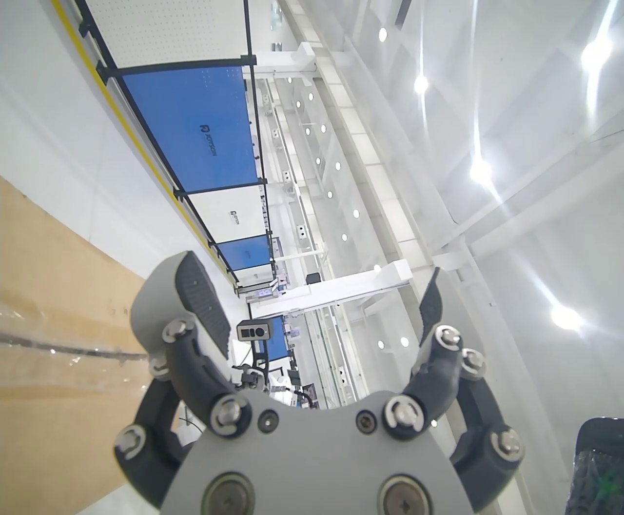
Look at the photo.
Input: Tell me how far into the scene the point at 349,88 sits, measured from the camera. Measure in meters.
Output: 7.674
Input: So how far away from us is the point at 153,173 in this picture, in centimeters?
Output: 232.3
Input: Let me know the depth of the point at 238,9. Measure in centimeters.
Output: 152.4
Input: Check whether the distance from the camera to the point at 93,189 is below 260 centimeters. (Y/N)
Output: Y
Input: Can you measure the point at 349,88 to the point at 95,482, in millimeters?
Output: 9626
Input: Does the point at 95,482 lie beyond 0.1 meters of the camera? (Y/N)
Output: Y
